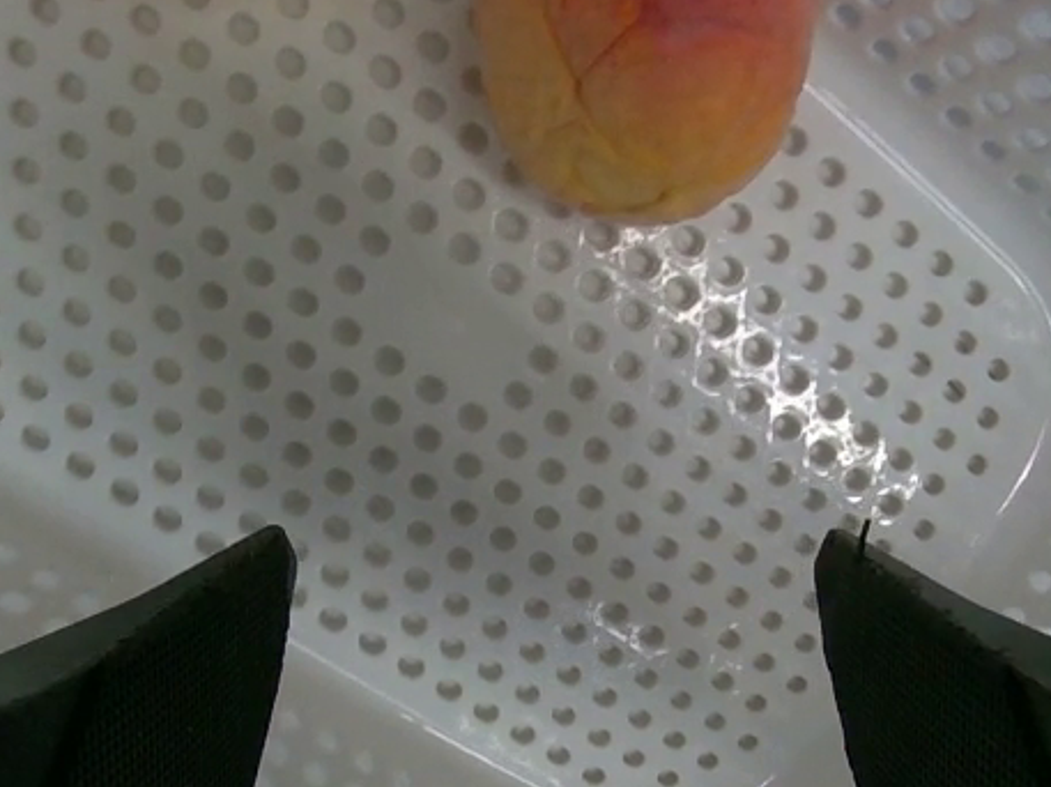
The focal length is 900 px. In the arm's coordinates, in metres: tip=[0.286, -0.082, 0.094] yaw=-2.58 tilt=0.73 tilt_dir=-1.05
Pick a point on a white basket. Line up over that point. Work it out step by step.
White basket: at (187, 265)
Going straight down, the gripper lands at: (538, 520)
Gap right in the image ~ -0.080 m
Gap up in the image ~ 0.062 m
Image right, in the arm's axes = (cos(yaw), sin(yaw)) = (cos(-2.58), sin(-2.58)) = (-0.846, -0.533)
Image up, in the arm's axes = (-sin(yaw), cos(yaw)) = (0.533, -0.846)
Move = gap right * image right + gap up * image up = -0.080 * (-0.846, -0.533) + 0.062 * (0.533, -0.846) = (0.101, -0.010) m
Target = tip + move = (0.286, -0.082) + (0.101, -0.010) = (0.387, -0.092) m
Length of the move = sqrt(0.101**2 + (-0.010)**2) = 0.101 m
Lined up already (within 0.02 m)? 0.101 >= 0.02, so no
